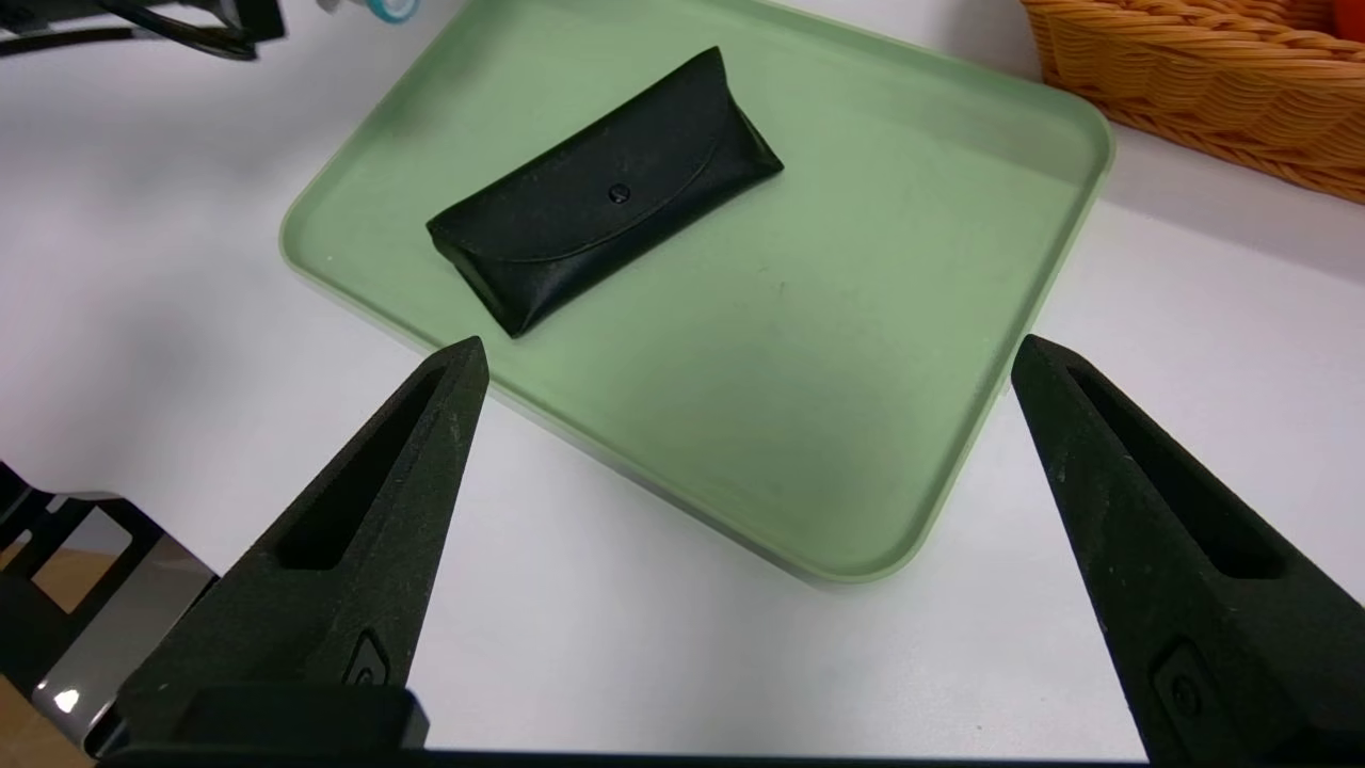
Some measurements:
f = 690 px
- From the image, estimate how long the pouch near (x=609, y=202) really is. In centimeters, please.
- ~16.3 centimeters
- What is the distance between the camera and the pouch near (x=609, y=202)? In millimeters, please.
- ~332 millimeters
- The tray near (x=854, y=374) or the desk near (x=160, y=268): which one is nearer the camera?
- The tray
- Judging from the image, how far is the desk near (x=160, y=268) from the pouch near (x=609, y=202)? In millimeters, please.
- ~292 millimeters
